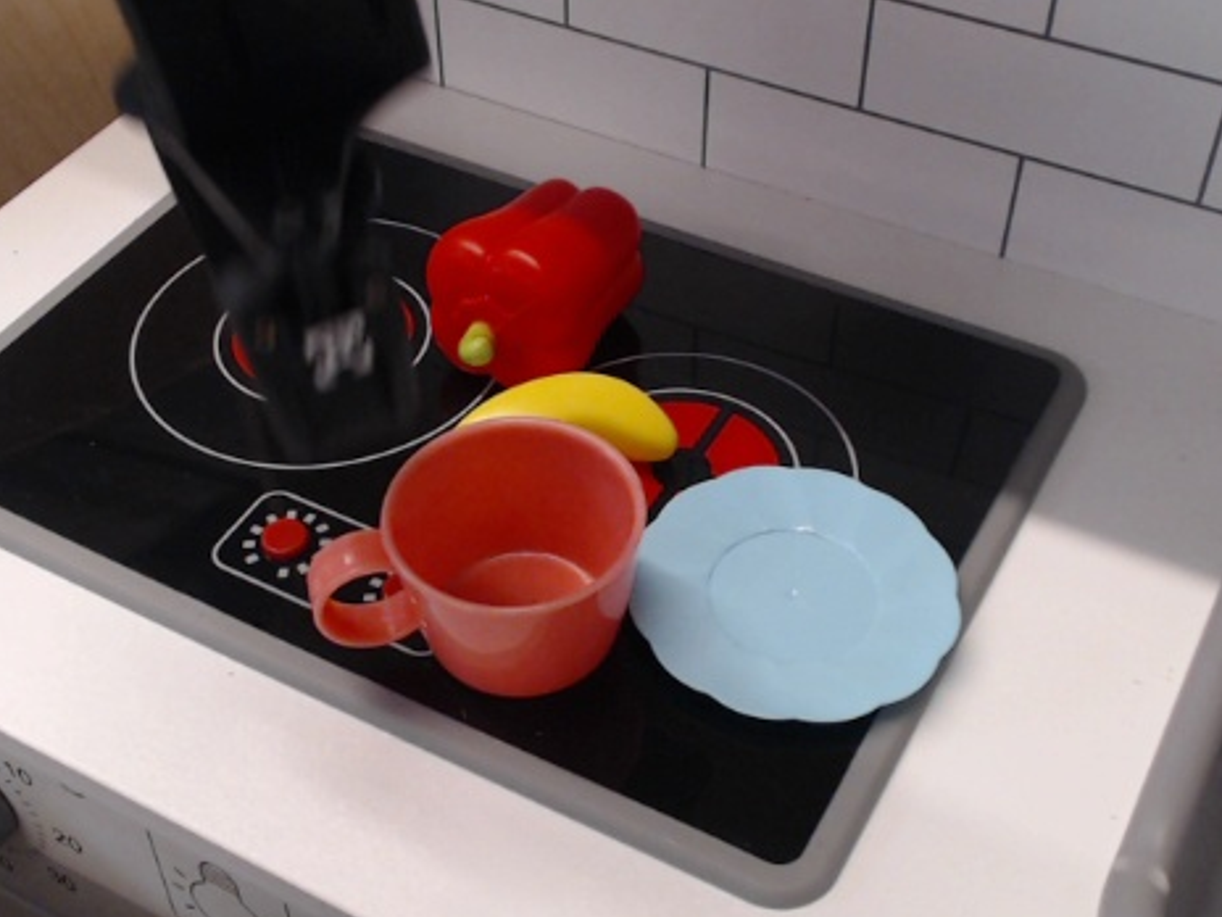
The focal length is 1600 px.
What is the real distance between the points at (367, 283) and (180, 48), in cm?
4.8
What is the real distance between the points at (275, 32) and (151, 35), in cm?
2.1
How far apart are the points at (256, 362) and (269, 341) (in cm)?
0.6
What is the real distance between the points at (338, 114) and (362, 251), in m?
0.02
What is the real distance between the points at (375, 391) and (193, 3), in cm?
8.0
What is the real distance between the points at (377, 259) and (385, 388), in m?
0.04
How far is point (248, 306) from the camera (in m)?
0.27
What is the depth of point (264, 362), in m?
0.28
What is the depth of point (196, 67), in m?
0.27
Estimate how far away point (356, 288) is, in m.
0.28
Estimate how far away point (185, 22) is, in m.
0.26
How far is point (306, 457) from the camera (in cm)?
30.7
